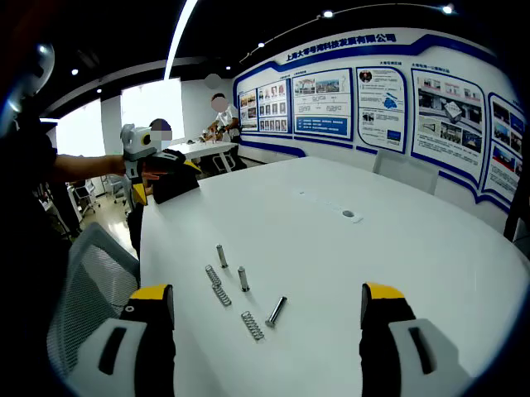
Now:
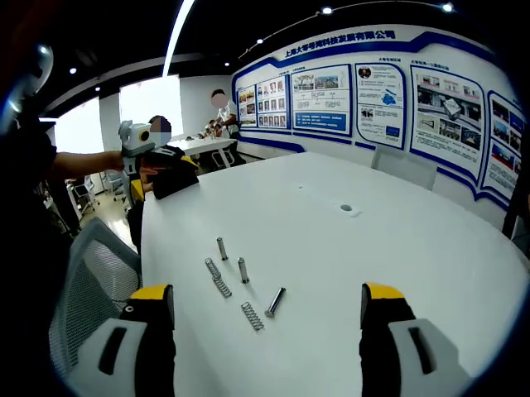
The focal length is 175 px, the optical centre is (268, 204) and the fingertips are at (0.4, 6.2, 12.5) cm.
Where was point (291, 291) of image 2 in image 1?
[292, 300]
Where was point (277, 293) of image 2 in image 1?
[278, 302]
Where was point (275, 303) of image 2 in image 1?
[276, 313]
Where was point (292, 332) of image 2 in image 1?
[293, 341]
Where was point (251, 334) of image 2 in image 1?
[251, 343]
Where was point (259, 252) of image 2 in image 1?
[259, 259]
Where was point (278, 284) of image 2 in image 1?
[279, 293]
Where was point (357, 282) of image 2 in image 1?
[358, 285]
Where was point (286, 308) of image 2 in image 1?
[287, 317]
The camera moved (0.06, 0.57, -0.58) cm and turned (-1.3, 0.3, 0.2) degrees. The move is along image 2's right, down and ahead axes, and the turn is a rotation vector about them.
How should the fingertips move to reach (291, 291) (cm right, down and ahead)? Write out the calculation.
In image 1: (292, 300)
Lens distortion: too large to triangulate
Depth by eye ≈ 28.0 cm
Right of the camera ≈ 4.1 cm
Down from the camera ≈ 15.4 cm
Offset = (right, down, depth) − fingertips = (4.1, 15.4, 28.0) − (0.4, 6.2, 12.5) = (3.7, 9.2, 15.5) cm
Would the fingertips close on that exact spot? no
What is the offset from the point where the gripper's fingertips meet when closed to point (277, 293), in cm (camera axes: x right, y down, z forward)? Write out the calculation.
In image 1: (278, 302)
Lens distortion: too large to triangulate
Depth by eye ≈ 27.0 cm
Right of the camera ≈ 1.6 cm
Down from the camera ≈ 15.1 cm
Offset = (right, down, depth) − fingertips = (1.6, 15.1, 27.0) − (0.4, 6.2, 12.5) = (1.2, 8.9, 14.5) cm
Would the fingertips close on that exact spot? no
